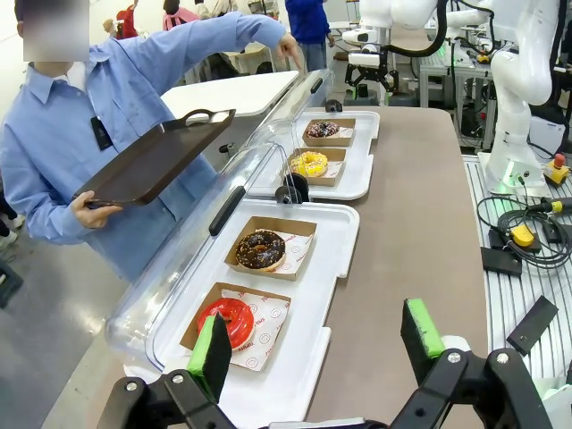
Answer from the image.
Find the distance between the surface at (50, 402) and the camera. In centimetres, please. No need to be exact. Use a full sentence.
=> The distance between the lens and the surface at (50, 402) is 126 centimetres.
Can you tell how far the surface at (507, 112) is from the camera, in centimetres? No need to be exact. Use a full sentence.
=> The distance between the lens and the surface at (507, 112) is 74 centimetres.
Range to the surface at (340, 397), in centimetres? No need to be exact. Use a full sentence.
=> The estimated depth of the surface at (340, 397) from the camera is 39 centimetres.
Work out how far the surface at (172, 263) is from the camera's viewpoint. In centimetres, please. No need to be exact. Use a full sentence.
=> The surface at (172, 263) appears at a camera distance of 39 centimetres.
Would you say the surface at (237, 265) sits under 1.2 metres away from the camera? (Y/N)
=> Y
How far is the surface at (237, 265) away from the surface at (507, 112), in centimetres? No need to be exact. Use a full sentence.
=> A straight line from the surface at (237, 265) to the surface at (507, 112) would be 83 centimetres long.
